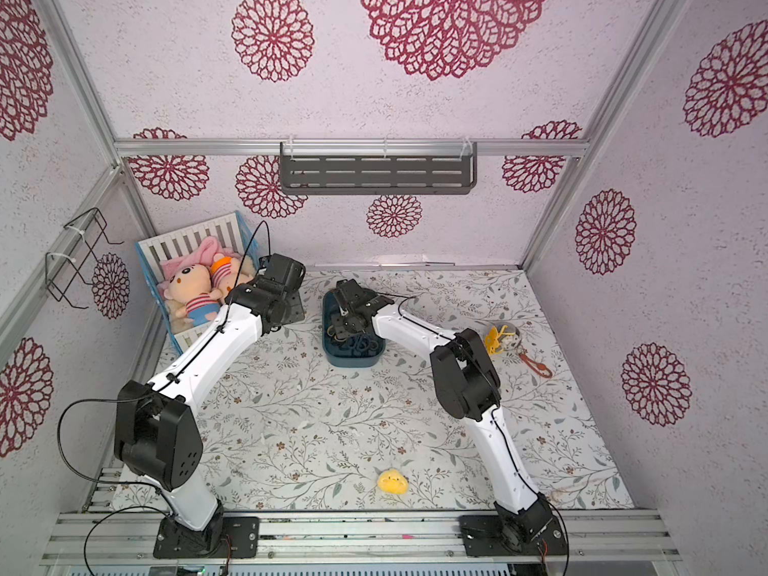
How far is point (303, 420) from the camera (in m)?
0.918
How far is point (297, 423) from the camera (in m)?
0.913
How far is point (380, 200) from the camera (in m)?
1.123
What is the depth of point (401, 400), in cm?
95.0
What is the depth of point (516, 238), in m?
1.217
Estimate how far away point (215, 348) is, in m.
0.521
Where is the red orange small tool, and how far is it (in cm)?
(537, 366), 100.8 cm
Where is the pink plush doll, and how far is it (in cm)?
(186, 280), 98.5 cm
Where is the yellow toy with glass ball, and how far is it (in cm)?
(501, 338), 98.9 cm
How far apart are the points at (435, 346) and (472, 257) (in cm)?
75.2
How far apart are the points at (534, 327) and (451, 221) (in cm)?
39.8
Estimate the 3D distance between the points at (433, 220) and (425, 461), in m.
0.706
